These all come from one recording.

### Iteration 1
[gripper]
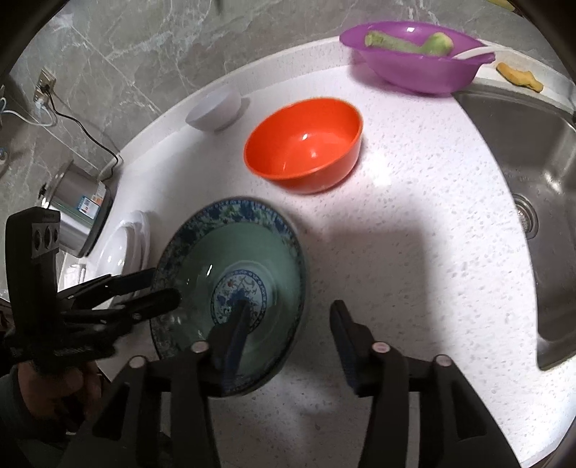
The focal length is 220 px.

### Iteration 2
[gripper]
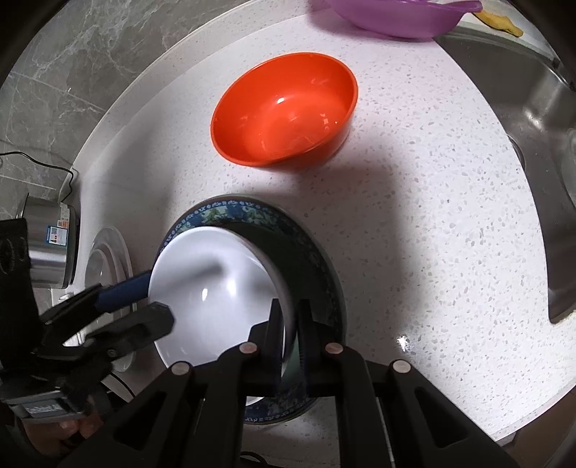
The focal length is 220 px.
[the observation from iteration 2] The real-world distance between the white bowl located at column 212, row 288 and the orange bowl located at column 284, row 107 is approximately 0.165 metres.

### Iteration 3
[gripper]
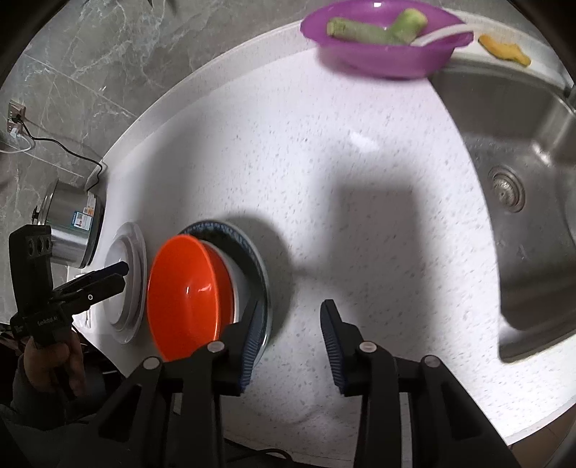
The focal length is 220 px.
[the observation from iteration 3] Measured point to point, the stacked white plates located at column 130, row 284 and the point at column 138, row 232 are 0.094 metres apart.
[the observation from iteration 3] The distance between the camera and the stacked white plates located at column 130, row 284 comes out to 0.271 metres.

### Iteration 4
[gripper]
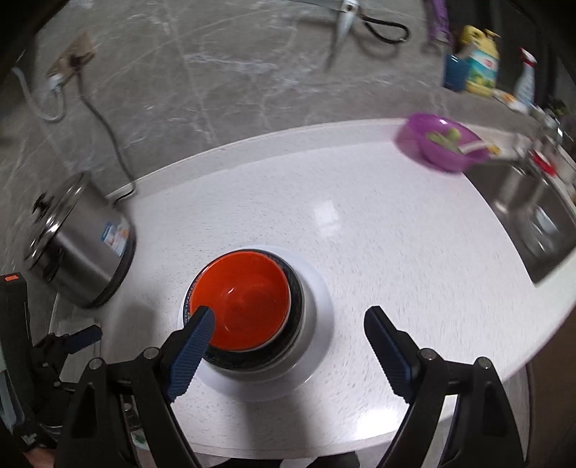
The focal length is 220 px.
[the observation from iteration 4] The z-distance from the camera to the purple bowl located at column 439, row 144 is 0.349 metres.
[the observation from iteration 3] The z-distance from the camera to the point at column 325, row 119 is 0.220 metres.

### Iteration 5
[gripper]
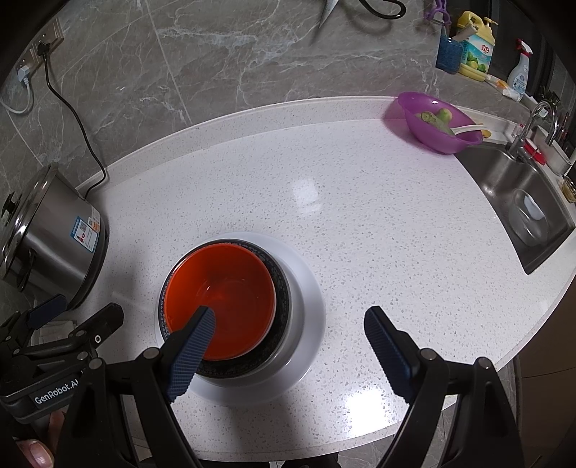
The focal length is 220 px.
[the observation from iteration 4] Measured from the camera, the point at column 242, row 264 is 0.254 metres away.
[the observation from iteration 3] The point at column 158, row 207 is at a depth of 0.330 metres.
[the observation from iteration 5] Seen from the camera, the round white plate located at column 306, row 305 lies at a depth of 0.245 metres.
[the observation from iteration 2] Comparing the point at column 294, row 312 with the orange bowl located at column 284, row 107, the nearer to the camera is the point at column 294, row 312.
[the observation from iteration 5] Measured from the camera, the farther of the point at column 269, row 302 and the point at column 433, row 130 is the point at column 433, row 130.
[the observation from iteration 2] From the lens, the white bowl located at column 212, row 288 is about 0.163 metres away.
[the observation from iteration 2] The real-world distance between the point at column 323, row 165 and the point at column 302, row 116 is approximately 0.050 metres.
